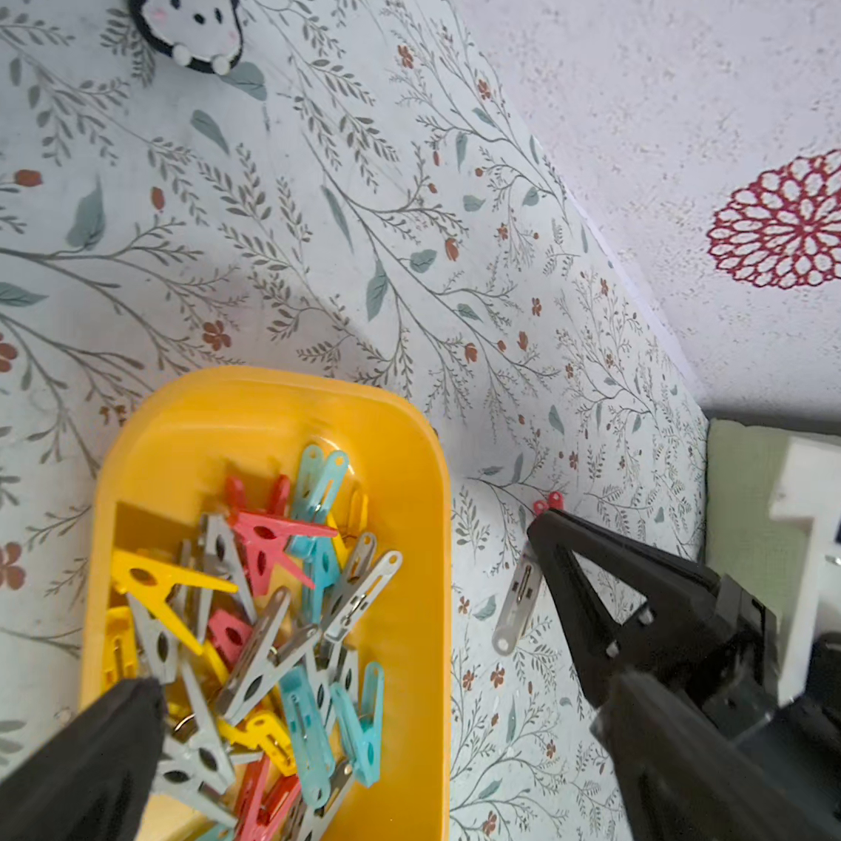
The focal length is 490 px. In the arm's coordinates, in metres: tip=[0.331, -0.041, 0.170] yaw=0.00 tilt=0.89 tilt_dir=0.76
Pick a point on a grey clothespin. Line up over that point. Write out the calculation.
Grey clothespin: pixel (266, 662)
Going straight down, the gripper lands at: (162, 584)
Offset right in the picture ~ 0.047 m
Offset up in the picture ~ -0.039 m
Picture right, in the arm's axes = (cos(yaw), sin(yaw)) = (cos(0.00), sin(0.00)) = (1.000, 0.000)
Picture up, in the arm's axes = (-sin(yaw), cos(yaw)) = (0.000, 1.000)
Move = offset right * picture right + offset up * picture up = 0.047 * (1.000, 0.000) + (-0.039) * (0.000, 1.000) = (0.047, -0.039) m
Target = tip + move = (0.331, -0.041) + (0.047, -0.039) = (0.378, -0.080) m
Distance to move = sqrt(0.047**2 + (-0.039)**2) = 0.061 m
Lined up before moving (within 0.02 m)? 0.061 >= 0.02, so no
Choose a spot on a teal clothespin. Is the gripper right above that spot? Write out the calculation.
Teal clothespin: pixel (296, 693)
Going straight down, the gripper lands at: (162, 584)
Offset right in the picture ~ 0.066 m
Offset up in the picture ~ -0.059 m
Picture right, in the arm's axes = (cos(yaw), sin(yaw)) = (cos(0.00), sin(0.00)) = (1.000, 0.000)
Picture up, in the arm's axes = (-sin(yaw), cos(yaw)) = (0.000, 1.000)
Move = offset right * picture right + offset up * picture up = 0.066 * (1.000, 0.000) + (-0.059) * (0.000, 1.000) = (0.066, -0.059) m
Target = tip + move = (0.331, -0.041) + (0.066, -0.059) = (0.397, -0.100) m
Distance to move = sqrt(0.066**2 + (-0.059)**2) = 0.089 m
Lined up (within 0.02 m)? 0.089 >= 0.02, so no
